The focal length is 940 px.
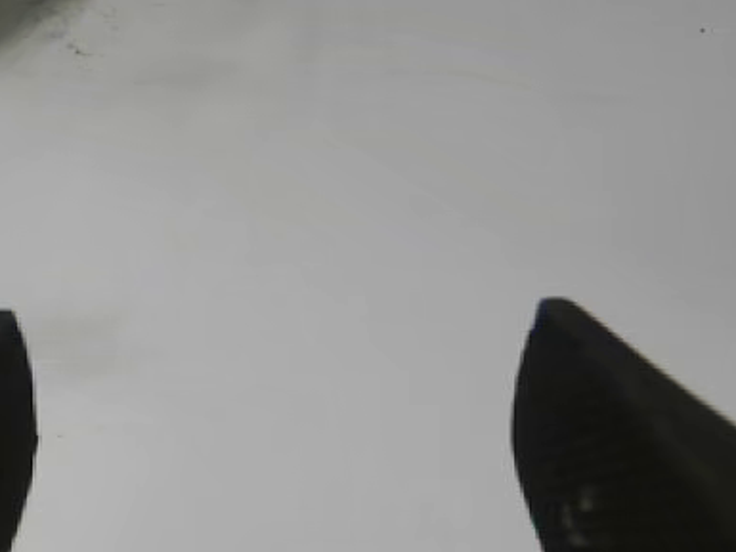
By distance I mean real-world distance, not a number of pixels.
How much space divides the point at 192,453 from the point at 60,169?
13.8 cm

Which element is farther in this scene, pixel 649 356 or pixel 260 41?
pixel 260 41

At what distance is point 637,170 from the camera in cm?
41.1

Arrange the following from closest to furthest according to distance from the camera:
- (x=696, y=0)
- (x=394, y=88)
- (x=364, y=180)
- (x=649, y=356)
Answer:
(x=649, y=356) < (x=364, y=180) < (x=394, y=88) < (x=696, y=0)

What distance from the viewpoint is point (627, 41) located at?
0.461 m

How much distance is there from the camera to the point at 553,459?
0.376 feet

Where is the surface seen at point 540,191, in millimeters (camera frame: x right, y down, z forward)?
(72, -35, 397)

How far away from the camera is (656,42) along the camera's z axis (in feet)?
1.518

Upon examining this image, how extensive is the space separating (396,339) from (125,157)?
137 millimetres

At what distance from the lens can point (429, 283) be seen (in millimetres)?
364

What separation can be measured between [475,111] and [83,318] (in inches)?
7.69

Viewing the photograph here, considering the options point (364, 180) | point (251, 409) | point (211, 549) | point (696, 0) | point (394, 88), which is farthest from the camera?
point (696, 0)

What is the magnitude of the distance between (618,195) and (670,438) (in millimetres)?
322

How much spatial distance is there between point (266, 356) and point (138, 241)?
0.231 ft

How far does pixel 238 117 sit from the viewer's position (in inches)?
15.86

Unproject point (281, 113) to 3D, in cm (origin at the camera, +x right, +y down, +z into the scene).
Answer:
(-3.8, -7.2, 40.7)

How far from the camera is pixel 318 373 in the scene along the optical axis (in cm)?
33.5

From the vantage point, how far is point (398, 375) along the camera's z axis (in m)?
0.339

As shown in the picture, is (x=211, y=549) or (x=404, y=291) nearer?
(x=211, y=549)

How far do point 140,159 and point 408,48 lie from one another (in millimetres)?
142

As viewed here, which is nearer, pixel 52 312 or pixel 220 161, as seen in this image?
pixel 52 312

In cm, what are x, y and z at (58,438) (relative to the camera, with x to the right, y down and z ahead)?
(-10.2, 5.3, 30.9)

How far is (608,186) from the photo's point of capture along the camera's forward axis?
0.404m
